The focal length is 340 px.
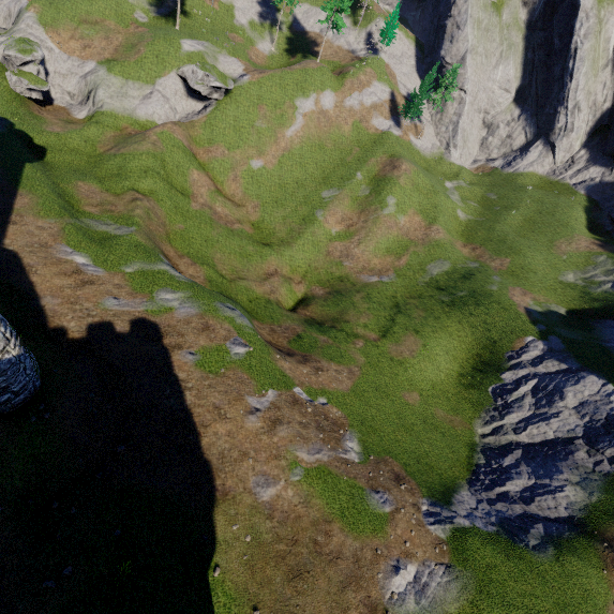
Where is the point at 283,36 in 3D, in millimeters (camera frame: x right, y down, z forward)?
(-4369, -49744, 62677)

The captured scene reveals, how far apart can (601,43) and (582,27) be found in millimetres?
4454

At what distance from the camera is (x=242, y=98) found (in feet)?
166

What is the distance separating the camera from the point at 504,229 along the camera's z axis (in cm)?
5278

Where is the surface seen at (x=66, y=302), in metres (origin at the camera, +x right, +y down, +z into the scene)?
(-15.86, -0.29, 22.51)

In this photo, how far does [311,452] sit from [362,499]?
3.81m

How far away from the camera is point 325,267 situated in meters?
45.3

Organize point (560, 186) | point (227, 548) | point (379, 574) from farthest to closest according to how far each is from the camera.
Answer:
point (560, 186) > point (379, 574) > point (227, 548)

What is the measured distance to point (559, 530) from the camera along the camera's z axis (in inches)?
852

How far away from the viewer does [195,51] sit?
49557mm

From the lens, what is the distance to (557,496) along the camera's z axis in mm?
24195

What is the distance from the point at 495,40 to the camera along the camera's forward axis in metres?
61.4

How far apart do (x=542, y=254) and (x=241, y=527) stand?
171 ft

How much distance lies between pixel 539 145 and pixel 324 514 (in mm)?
72754

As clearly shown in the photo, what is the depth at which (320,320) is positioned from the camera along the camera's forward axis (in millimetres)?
37747

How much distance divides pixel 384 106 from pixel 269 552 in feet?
216

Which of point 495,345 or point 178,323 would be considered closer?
point 178,323

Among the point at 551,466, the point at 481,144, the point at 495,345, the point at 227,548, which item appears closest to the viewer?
the point at 227,548

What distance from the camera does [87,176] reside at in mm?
35727

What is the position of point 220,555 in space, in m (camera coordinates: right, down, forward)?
(-3.82, 10.92, 15.13)

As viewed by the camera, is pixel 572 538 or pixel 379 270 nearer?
pixel 572 538

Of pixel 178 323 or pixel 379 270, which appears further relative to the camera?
pixel 379 270

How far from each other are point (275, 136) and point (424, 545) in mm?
51941
